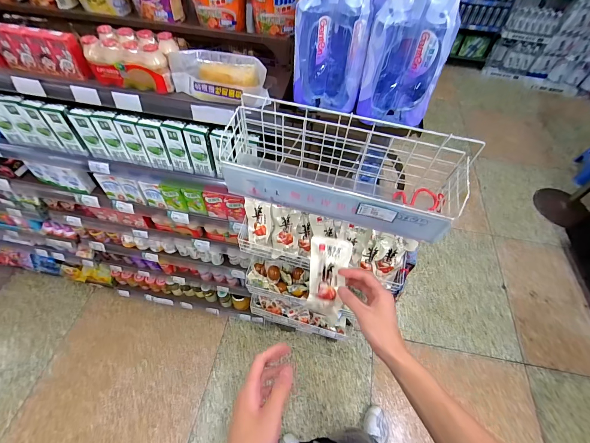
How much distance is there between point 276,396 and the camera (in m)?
0.362

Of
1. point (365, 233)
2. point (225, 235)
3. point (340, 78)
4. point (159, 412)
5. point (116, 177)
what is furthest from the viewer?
point (159, 412)

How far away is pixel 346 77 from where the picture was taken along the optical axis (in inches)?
17.71

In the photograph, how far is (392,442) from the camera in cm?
134.5

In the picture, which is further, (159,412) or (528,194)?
(528,194)

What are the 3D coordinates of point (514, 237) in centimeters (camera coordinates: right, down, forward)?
(151.3, 10.7, 198.5)

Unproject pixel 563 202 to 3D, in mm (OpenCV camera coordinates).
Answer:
(1811, -125, 1936)

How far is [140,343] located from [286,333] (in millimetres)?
760

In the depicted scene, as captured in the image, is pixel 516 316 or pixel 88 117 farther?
pixel 516 316

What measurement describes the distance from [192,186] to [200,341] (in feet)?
3.465

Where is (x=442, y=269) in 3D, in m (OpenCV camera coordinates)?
(0.941, 0.304, 1.832)

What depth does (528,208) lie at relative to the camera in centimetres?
204.1

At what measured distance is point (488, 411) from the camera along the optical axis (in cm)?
141.2

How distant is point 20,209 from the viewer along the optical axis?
43.21 inches

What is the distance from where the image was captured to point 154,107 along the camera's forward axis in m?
0.656

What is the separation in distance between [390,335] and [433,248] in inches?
64.98

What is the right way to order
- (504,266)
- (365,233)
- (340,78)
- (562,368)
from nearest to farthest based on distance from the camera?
(340,78), (365,233), (562,368), (504,266)

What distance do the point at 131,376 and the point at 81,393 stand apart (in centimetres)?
22.5

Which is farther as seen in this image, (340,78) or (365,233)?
(365,233)

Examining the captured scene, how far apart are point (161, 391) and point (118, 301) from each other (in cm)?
55.0

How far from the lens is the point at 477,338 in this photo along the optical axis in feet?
5.321

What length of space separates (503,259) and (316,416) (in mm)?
1531

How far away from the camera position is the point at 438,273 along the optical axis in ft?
5.953
